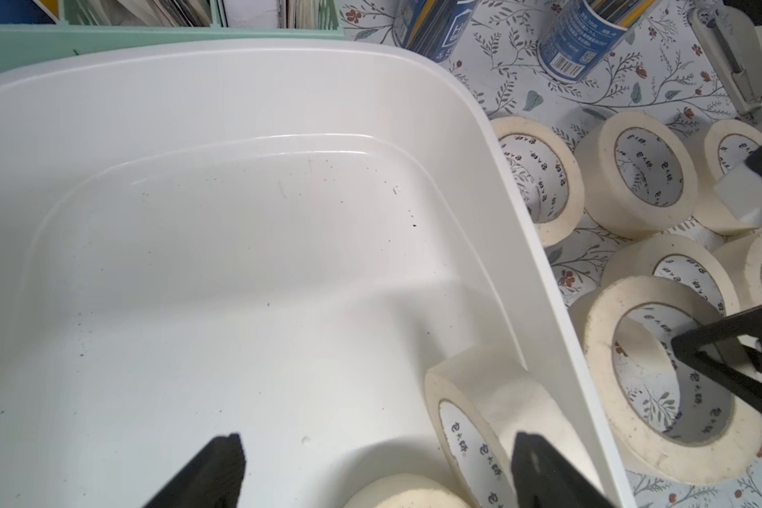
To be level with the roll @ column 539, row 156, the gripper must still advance 272 mm.
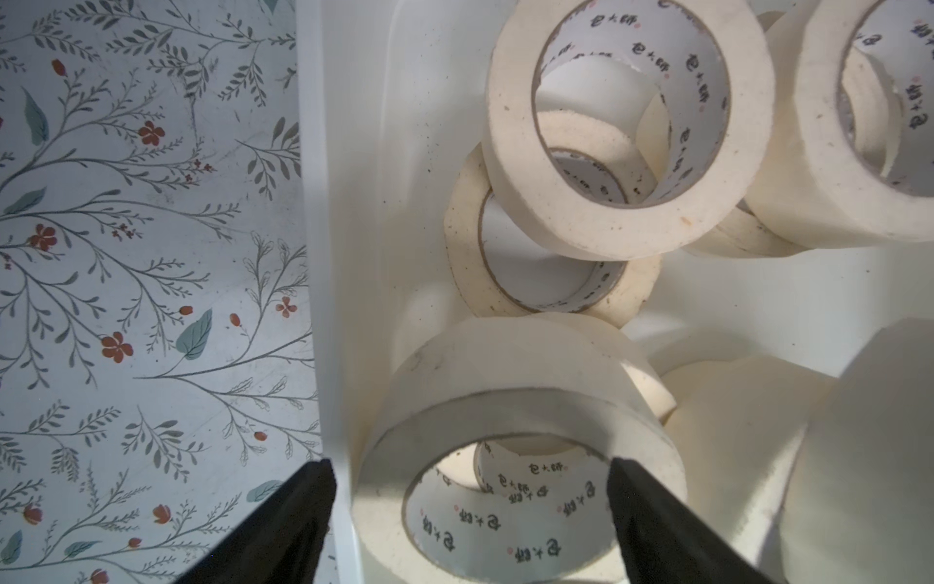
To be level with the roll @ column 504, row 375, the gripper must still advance 12 mm.
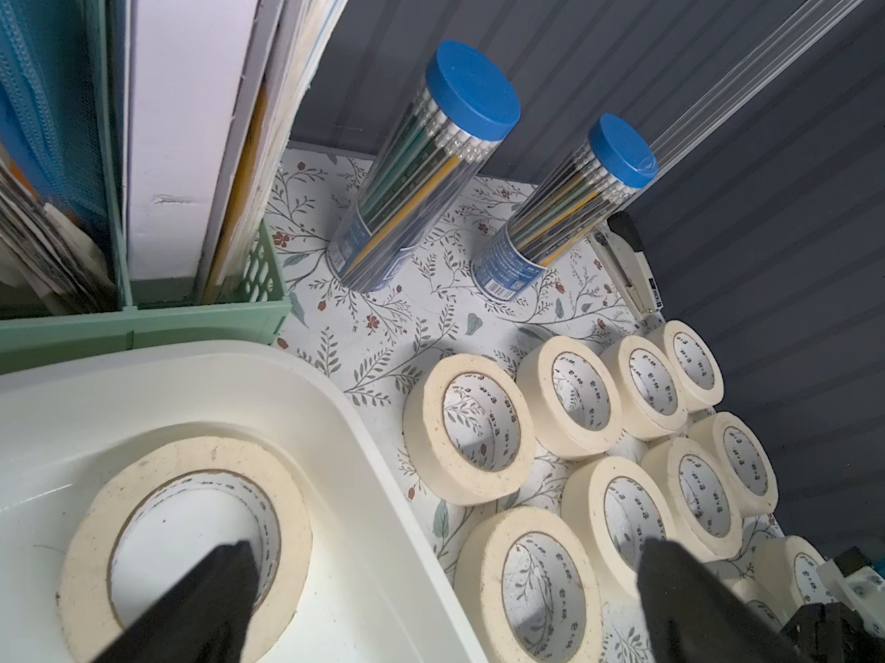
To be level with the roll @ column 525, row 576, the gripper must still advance 176 mm.
